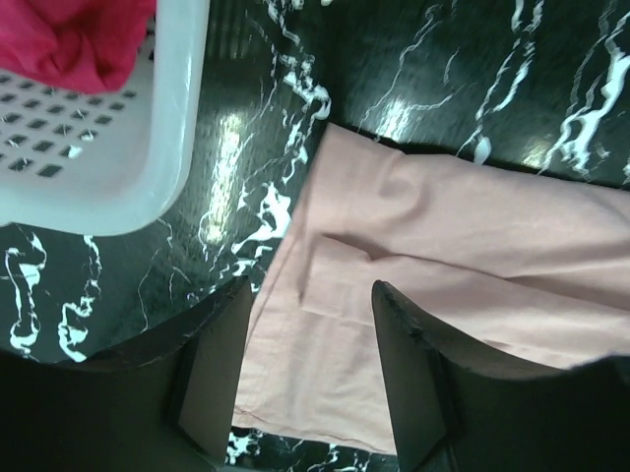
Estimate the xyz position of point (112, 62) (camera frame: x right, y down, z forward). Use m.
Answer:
(-0.094, -0.082, 0.176)

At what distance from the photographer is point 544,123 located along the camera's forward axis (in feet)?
0.717

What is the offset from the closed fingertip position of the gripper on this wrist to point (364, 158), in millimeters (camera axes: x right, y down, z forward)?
(29, -65, 70)

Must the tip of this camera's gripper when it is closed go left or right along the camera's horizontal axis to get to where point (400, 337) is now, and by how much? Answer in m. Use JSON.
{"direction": "right", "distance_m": 0.025}

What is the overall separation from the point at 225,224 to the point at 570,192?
0.216 metres

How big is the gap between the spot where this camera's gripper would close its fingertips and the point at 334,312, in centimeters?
13.9

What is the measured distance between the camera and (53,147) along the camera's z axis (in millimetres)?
153

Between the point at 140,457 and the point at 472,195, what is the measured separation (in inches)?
8.49

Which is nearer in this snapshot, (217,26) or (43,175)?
(43,175)

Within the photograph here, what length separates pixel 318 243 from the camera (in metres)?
0.251

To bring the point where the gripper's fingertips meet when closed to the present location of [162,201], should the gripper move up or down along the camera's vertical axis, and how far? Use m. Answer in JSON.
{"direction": "up", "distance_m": 0.033}

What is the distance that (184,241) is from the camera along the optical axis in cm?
26.2

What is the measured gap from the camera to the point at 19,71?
0.579ft

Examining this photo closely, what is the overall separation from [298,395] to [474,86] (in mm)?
270

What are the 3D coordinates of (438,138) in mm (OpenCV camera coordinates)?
(71, -59, 224)

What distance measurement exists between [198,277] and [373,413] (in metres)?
0.198

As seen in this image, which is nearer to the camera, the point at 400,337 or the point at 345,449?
the point at 400,337

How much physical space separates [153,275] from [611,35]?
31.1 cm

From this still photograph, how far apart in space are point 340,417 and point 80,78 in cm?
31.7

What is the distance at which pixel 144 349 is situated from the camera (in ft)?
0.257

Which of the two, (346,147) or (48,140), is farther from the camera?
(346,147)

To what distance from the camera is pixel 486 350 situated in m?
0.083

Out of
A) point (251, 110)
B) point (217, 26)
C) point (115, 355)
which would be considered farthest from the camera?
point (251, 110)

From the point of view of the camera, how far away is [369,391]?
32.6cm

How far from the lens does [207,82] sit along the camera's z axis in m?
0.211

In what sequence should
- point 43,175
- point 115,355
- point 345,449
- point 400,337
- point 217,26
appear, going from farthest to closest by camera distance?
1. point 345,449
2. point 217,26
3. point 43,175
4. point 400,337
5. point 115,355

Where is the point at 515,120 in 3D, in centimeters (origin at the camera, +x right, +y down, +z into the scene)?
(11.4, -6.8, 21.8)
